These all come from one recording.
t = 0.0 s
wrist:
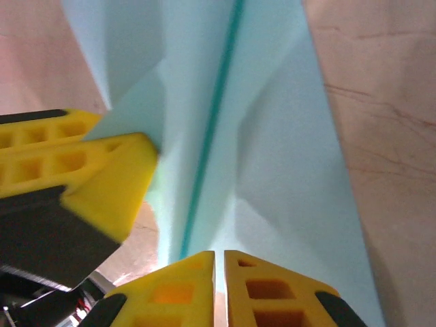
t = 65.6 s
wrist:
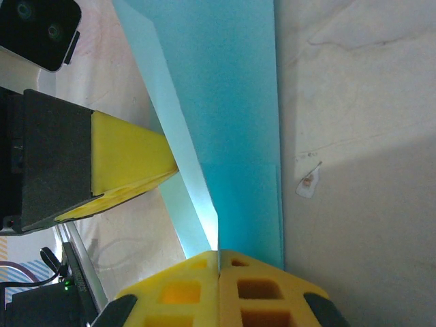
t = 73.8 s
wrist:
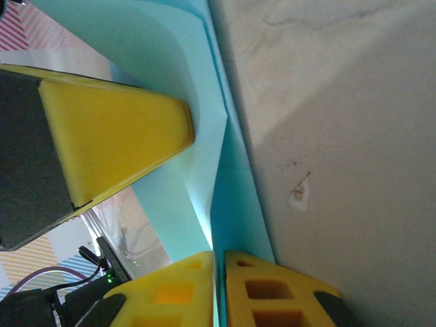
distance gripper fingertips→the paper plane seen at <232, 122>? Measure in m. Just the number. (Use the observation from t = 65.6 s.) 0.05
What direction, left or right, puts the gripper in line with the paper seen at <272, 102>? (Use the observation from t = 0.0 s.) right
